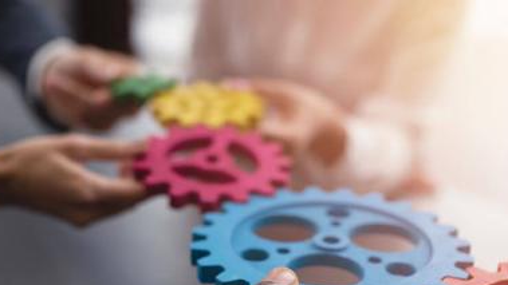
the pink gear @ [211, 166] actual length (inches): 4.4
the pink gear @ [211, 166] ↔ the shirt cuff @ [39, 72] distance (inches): 12.6
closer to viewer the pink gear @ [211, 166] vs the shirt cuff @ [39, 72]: pink gear
